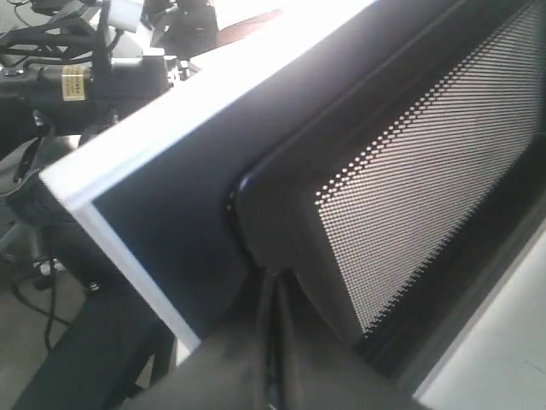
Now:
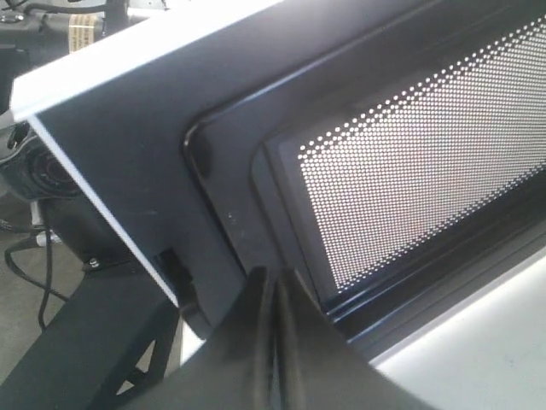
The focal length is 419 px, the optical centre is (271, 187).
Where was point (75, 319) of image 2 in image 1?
[78, 340]
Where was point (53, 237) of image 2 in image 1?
[56, 265]
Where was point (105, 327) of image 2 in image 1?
[106, 345]
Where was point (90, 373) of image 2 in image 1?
[93, 387]
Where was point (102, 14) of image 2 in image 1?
[89, 64]
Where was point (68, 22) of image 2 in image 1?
[61, 72]
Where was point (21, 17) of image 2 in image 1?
[21, 71]
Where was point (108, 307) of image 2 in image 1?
[109, 327]
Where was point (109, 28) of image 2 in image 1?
[96, 75]
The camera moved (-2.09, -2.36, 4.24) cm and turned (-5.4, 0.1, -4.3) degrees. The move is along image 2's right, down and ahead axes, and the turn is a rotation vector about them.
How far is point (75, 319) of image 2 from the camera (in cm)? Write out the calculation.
In image 1: (78, 340)
Lens distortion: small
Without the rotation = (78, 340) rotated by (5.4, -0.1, 4.3) degrees = (73, 282)
Parallax in y = 282 − 319 = -37 px
Pixels from centre = 282 − 187 = 95 px
Depth = (focal length × move down − pixels from centre × move ahead) / parallax = (419 × (-2.36) − 95 × 4.24) / (-37) = (-988.84 − 402.8) / (-37) = -1391.64 / (-37) = 37.6 cm
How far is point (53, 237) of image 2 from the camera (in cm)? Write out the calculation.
In image 1: (56, 265)
Lens distortion: small
Without the rotation = (56, 265) rotated by (5.4, -0.1, 4.3) degrees = (54, 209)
Parallax in y = 209 − 237 = -28 px
Pixels from centre = 209 − 187 = 22 px
Depth = (focal length × move down − pixels from centre × move ahead) / parallax = (419 × (-2.36) − 22 × 4.24) / (-28) = (-988.84 − 93.28) / (-28) = -1082.12 / (-28) = 38.6 cm
